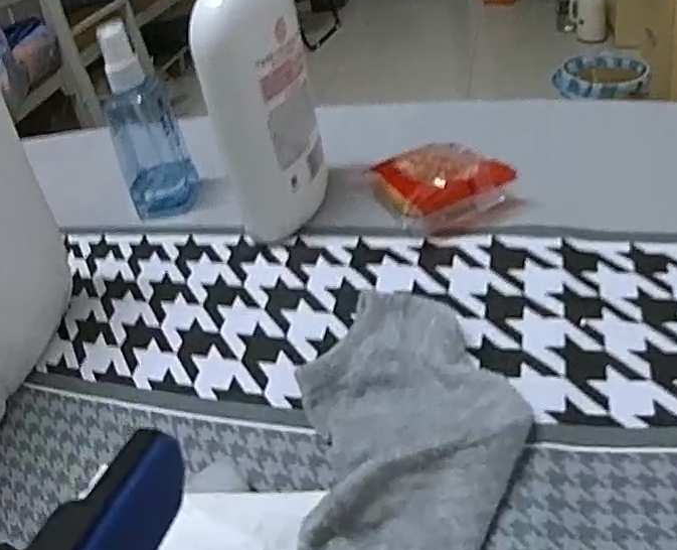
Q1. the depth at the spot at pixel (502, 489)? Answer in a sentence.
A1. From the viewpoint of this photo, the spot at pixel (502, 489) is 19.6 cm away.

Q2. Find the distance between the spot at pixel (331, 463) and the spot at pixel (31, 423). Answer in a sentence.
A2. As the crow flies, the spot at pixel (331, 463) to the spot at pixel (31, 423) is 15.9 cm.

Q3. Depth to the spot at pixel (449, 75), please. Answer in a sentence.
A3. The depth at the spot at pixel (449, 75) is 235.4 cm.

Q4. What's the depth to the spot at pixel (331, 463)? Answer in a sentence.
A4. The distance between the camera and the spot at pixel (331, 463) comes out to 23.1 cm.

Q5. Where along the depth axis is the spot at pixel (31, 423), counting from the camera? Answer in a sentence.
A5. The spot at pixel (31, 423) lies at roughly 27.6 cm from the camera.

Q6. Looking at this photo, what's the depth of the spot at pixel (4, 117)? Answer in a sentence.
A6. Looking through the camera, the spot at pixel (4, 117) is about 27.0 cm away.

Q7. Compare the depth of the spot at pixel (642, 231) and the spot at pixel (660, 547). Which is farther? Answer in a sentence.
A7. Checking the spot at pixel (642, 231) against the spot at pixel (660, 547), the farther from the camera turns out to be the spot at pixel (642, 231).

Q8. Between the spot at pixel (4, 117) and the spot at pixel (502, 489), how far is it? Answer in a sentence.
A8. Between the spot at pixel (502, 489) and the spot at pixel (4, 117), the distance is 27.9 cm.

